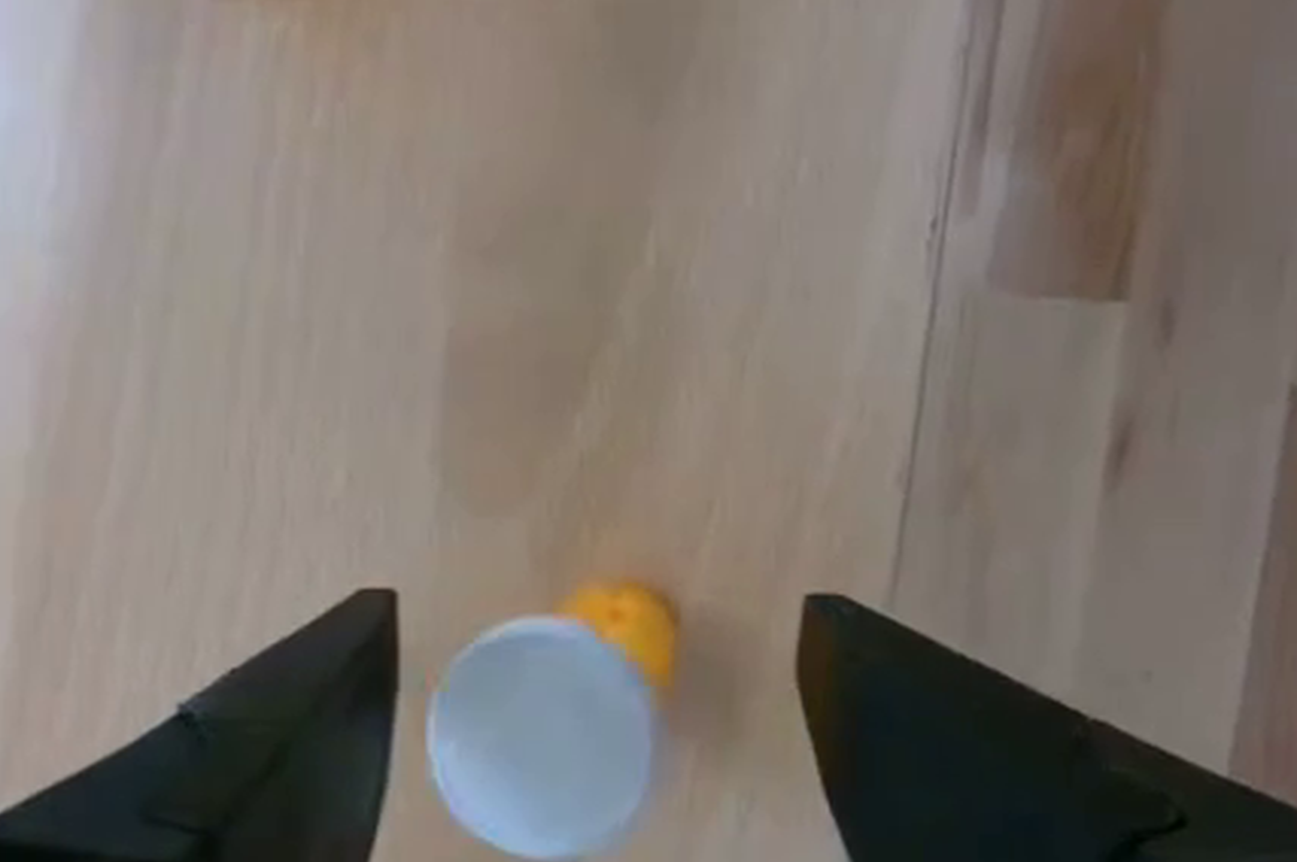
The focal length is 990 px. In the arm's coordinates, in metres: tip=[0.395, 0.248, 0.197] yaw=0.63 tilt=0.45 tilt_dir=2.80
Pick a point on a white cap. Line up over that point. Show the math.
White cap: pixel (545, 729)
Spot straight below the gripper: (619, 640)
Offset right in the picture ≈ -0.002 m
Offset up in the picture ≈ -0.005 m
Picture right, in the arm's axes = (cos(yaw), sin(yaw)) = (cos(0.63), sin(0.63)) = (0.808, 0.589)
Picture up, in the arm's axes = (-sin(yaw), cos(yaw)) = (-0.589, 0.808)
Move = offset right × picture right + offset up × picture up = -0.002 × (0.808, 0.589) + (-0.005) × (-0.589, 0.808) = (0.001, -0.005) m
Target = tip + move = (0.395, 0.248) + (0.001, -0.005) = (0.396, 0.243) m
Length of the move = √(0.001² + (-0.005)²) = 0.005 m
Lined up before the move (within 0.02 m)? 0.005 < 0.02, so yes
